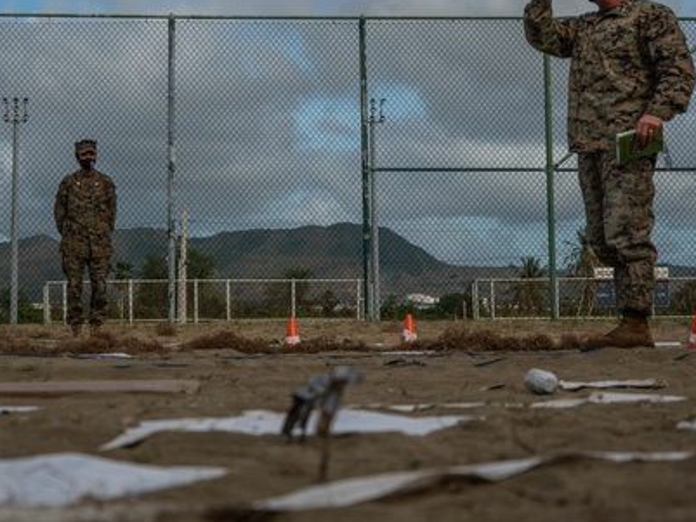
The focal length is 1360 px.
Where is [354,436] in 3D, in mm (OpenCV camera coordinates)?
(18, 512, 4043)

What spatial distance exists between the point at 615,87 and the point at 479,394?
3.42 meters

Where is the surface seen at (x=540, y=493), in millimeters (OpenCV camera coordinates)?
(423, 512, 3085)

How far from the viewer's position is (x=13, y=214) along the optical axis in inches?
560

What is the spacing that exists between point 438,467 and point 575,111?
5234 mm

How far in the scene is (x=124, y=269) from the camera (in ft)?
49.2

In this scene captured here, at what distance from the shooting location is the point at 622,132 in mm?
8189

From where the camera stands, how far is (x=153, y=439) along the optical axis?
3860 mm

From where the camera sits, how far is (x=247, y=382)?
6.07 m

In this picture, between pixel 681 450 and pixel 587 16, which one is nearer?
pixel 681 450

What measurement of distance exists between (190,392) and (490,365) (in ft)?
7.40

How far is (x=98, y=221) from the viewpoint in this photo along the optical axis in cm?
1352

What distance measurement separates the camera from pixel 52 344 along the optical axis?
1020cm

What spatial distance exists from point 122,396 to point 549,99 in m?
10.8

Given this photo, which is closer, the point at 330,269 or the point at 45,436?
the point at 45,436

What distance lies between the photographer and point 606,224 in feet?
26.8

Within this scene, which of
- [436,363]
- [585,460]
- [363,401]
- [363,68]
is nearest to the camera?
[585,460]

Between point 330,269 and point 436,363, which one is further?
point 330,269

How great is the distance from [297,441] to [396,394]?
160 cm

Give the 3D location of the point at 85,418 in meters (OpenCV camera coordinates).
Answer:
(-0.84, 0.50, 4.35)

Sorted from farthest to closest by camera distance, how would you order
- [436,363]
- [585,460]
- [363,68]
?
[363,68], [436,363], [585,460]

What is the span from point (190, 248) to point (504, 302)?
378 centimetres

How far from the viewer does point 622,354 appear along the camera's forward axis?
7.45 m
